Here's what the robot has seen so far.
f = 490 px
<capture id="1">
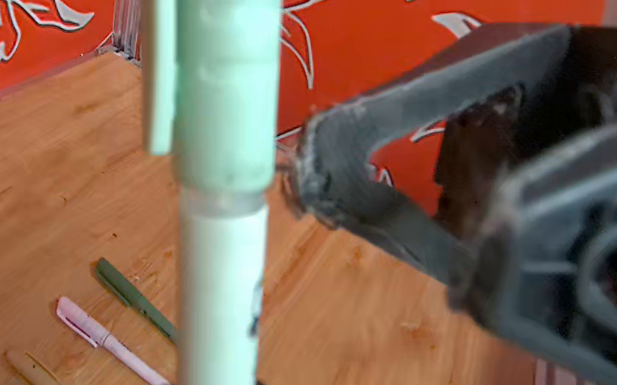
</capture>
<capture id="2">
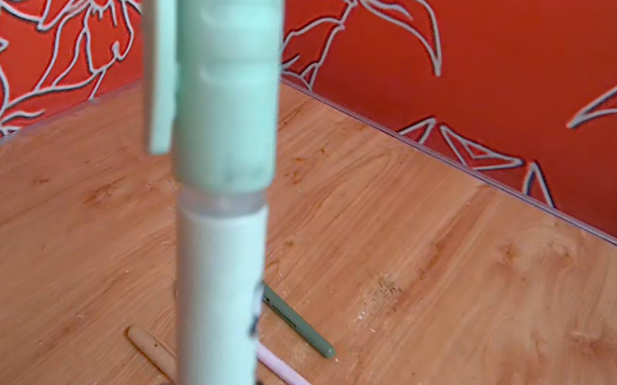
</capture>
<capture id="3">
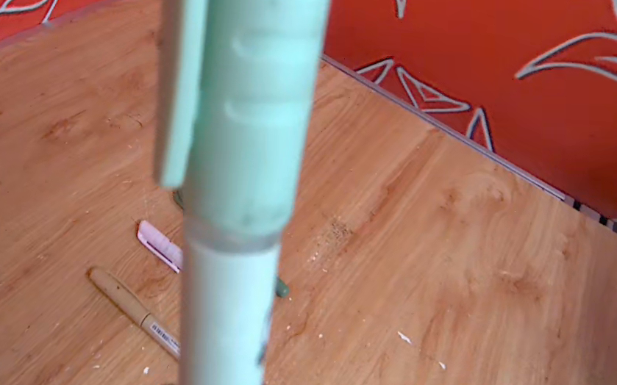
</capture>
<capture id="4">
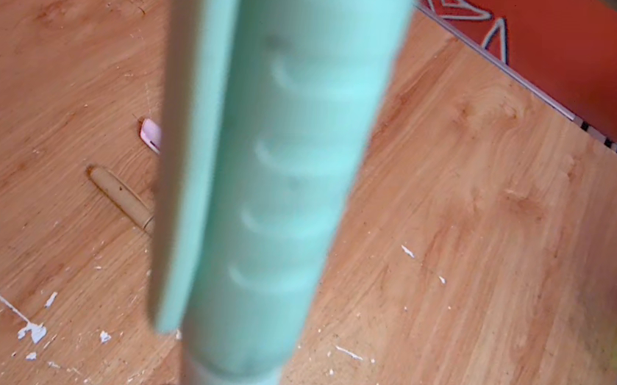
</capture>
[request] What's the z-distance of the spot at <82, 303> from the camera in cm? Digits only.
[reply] 32.3
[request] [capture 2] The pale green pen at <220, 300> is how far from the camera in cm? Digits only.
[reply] 6.3
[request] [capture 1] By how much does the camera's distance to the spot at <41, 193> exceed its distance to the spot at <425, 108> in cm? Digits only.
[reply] 42.0
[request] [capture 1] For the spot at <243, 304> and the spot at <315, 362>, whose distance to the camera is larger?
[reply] spot at <315, 362>
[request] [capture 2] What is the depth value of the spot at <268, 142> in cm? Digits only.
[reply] 6.0
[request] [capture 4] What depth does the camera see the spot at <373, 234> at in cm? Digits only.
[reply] 44.9
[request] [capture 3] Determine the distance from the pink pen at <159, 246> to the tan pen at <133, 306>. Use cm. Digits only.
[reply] 5.8
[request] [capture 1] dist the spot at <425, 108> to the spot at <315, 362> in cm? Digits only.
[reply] 44.0
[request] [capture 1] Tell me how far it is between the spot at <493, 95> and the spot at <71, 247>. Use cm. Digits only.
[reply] 47.3
